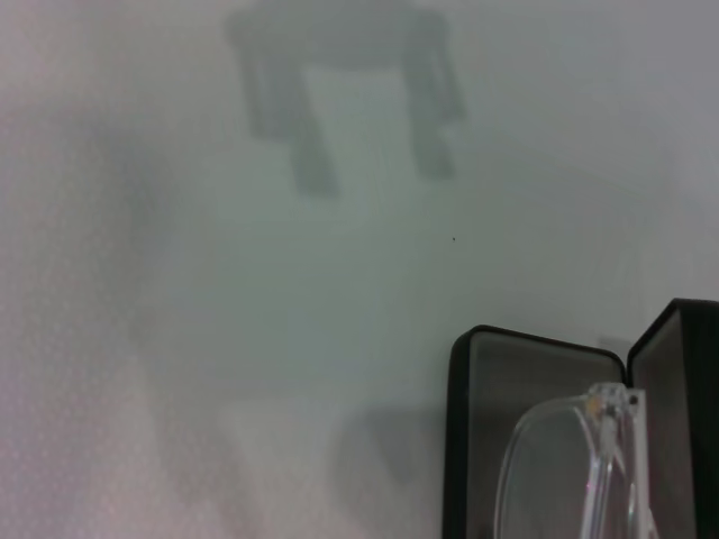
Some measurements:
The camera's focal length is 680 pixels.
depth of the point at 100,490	207 mm
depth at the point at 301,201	262 mm
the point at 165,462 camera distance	216 mm
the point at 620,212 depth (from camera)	310 mm
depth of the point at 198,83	266 mm
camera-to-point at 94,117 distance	247 mm
